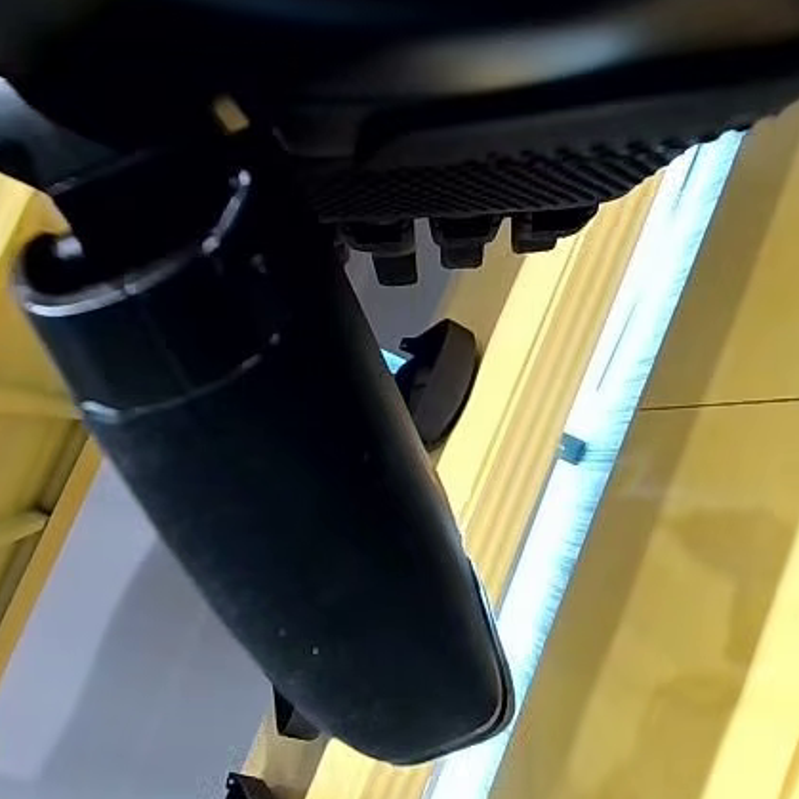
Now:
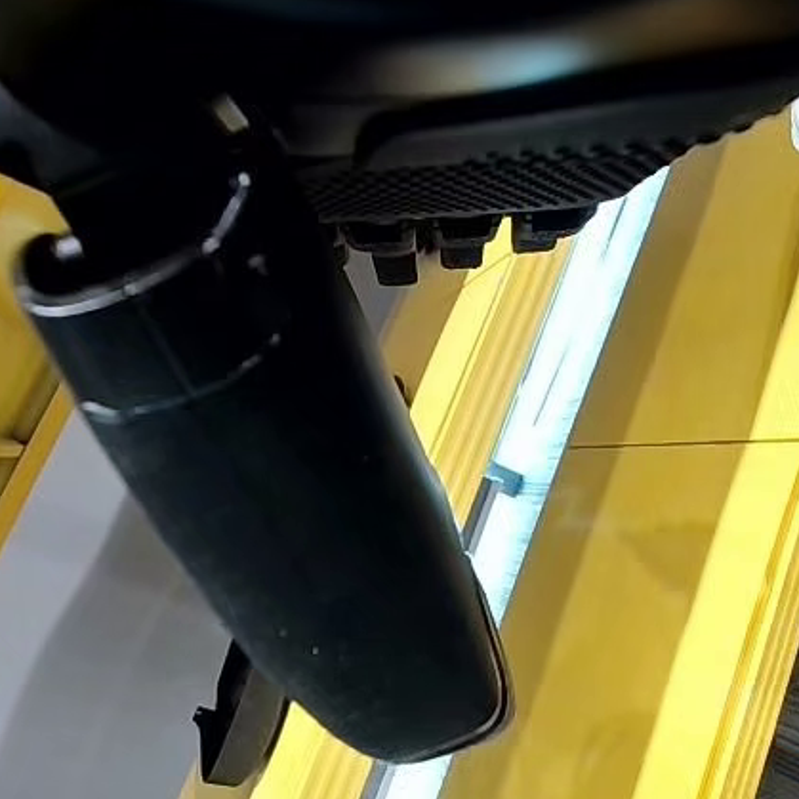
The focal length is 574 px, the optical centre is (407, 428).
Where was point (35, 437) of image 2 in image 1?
hidden
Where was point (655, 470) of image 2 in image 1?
[738, 430]
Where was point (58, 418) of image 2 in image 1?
hidden
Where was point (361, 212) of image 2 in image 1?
on the gripper
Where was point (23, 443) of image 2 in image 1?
hidden
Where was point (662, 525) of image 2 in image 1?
[747, 488]
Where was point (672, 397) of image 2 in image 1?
[758, 352]
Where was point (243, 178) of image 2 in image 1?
on the gripper
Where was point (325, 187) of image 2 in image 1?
on the gripper
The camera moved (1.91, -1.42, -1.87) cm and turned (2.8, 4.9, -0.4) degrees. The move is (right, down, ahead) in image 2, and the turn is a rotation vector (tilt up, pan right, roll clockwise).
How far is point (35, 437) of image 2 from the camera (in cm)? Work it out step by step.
In image 1: hidden, so can't triangulate
Depth: about 64.9 cm
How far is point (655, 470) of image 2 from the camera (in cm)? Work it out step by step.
In image 1: (738, 430)
Lens distortion: small
Corrected for the turn = (738, 430) rotated by (-2.8, -4.9, 0.4) degrees = (676, 459)
Shift in x = 676 - 655 = 21 px
Pixels from centre = 676 - 407 = 269 px
Depth = (focal length * move right - pixels from centre * move ahead) / shift = (574 * 1.91 - 269 * (-1.87)) / 21 = (1096.34 - (-503.03)) / 21 = 1599.37 / 21 = 76.2 cm
